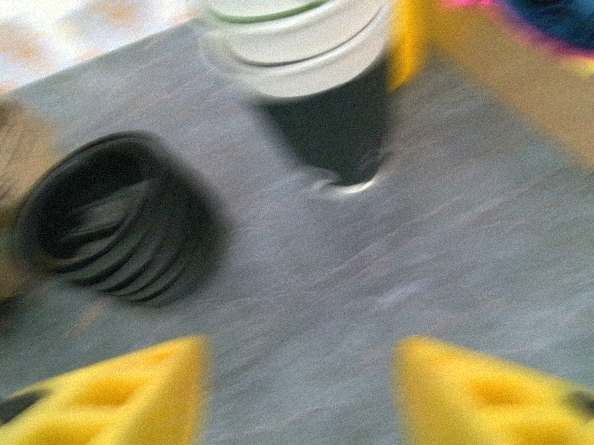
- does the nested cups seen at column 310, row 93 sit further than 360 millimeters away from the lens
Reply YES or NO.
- NO.
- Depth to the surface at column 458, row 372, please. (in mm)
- 72 millimeters.
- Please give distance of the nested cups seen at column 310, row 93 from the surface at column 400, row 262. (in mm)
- 105 millimeters.
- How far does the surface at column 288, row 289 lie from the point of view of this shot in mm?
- 214 millimeters.
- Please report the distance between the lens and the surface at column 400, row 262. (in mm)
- 201 millimeters.
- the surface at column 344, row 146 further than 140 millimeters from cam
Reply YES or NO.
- YES.
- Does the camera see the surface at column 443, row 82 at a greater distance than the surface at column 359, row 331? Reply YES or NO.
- YES.
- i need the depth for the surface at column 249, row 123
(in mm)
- 298 millimeters.
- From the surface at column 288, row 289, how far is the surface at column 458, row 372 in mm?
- 148 millimeters.
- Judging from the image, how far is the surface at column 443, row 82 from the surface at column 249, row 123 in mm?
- 151 millimeters.
